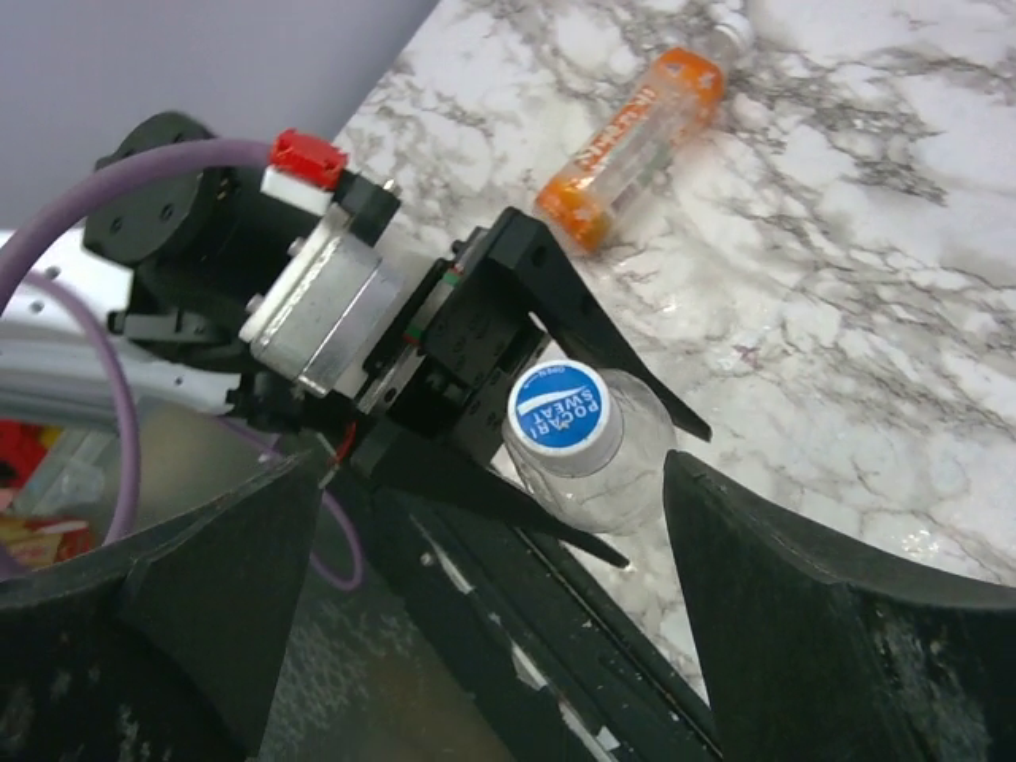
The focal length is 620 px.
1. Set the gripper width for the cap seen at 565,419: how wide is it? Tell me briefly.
35 millimetres wide.
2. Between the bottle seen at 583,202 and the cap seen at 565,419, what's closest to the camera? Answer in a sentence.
The cap is closer.
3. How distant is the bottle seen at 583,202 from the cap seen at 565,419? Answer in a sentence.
They're about 368 millimetres apart.
